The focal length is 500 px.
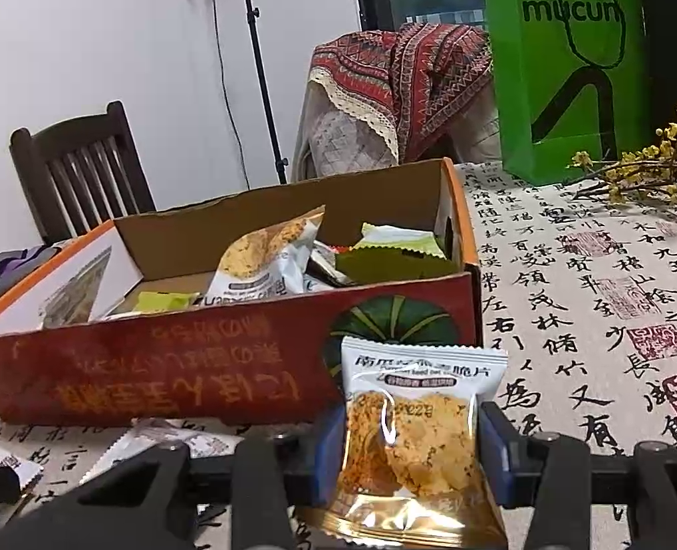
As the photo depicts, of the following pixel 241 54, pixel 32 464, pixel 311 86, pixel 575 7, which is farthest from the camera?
pixel 241 54

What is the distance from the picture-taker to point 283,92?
1757 millimetres

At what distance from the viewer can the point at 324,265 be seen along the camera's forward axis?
0.870 ft

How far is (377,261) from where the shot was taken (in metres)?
0.230

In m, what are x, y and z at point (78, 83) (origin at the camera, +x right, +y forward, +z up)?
(-0.674, 1.063, 0.481)

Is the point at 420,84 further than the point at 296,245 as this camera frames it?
Yes

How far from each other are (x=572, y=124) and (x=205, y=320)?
1.527 feet

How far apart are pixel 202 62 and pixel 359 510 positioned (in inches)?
75.85

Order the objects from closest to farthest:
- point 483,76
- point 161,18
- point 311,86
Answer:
point 483,76
point 311,86
point 161,18

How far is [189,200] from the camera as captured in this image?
1.609 metres

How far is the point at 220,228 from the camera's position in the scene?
0.444 m

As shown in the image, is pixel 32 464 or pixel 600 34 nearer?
pixel 32 464

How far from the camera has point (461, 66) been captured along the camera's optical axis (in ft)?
3.434

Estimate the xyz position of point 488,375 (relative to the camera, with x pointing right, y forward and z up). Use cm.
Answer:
(4.7, 14.8, -3.1)

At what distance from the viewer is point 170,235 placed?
1.495ft

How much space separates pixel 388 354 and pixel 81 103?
1.233 meters

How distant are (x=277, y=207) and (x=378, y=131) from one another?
710 mm

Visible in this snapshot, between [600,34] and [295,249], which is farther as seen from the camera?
[600,34]

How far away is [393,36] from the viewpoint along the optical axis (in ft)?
3.839

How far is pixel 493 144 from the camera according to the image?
1174 mm

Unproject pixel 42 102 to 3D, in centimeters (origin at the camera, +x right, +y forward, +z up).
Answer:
(-69.1, 93.9, 39.5)

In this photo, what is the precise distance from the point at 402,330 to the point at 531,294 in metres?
0.142

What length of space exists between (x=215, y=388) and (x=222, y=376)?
1.0cm
